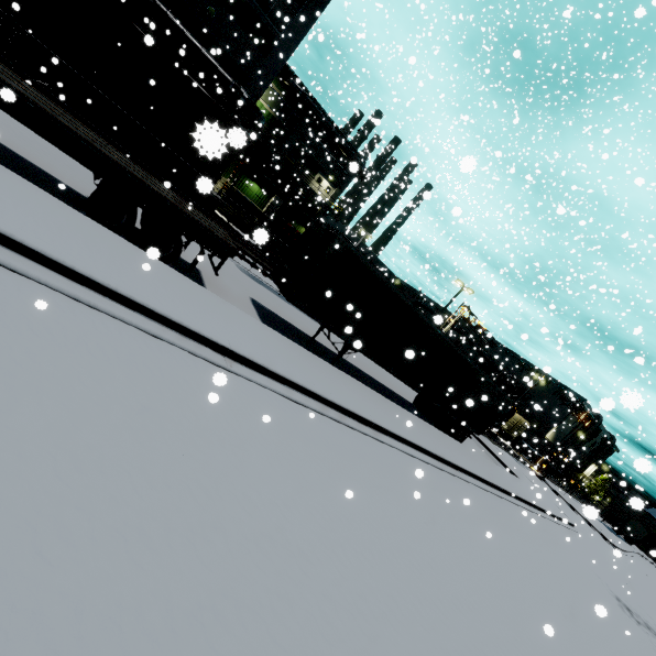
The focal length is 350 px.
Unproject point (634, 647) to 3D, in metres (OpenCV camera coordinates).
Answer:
(9.39, 9.82, 10.89)

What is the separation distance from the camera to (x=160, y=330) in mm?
5937

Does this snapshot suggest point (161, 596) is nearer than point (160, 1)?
Yes

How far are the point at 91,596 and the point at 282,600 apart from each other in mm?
1771

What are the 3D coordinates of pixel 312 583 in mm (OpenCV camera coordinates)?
(-179, 2812, 3842)

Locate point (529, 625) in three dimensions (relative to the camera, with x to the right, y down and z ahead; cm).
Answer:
(394, 583, 691)

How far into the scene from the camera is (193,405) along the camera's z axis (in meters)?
4.98

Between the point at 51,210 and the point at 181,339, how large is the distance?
3337 millimetres

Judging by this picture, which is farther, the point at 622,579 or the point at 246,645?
the point at 622,579

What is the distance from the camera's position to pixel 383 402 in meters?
13.2

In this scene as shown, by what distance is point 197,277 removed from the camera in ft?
36.6

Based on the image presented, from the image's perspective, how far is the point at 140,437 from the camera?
3813mm

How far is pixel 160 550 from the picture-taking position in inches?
116

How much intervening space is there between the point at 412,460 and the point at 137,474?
8737 millimetres

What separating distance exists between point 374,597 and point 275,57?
25.9m

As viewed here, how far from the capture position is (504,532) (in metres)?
11.3

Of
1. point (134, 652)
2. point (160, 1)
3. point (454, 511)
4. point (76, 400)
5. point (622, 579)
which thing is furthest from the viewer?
point (622, 579)

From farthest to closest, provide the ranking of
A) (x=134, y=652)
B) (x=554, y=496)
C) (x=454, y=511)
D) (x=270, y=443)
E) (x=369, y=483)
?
(x=554, y=496), (x=454, y=511), (x=369, y=483), (x=270, y=443), (x=134, y=652)

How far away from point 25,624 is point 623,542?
72.4m

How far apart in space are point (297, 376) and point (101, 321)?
14.2 feet

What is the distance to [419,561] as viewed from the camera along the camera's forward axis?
590 cm

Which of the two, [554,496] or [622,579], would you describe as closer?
[622,579]

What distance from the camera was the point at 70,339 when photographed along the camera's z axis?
4.31 meters
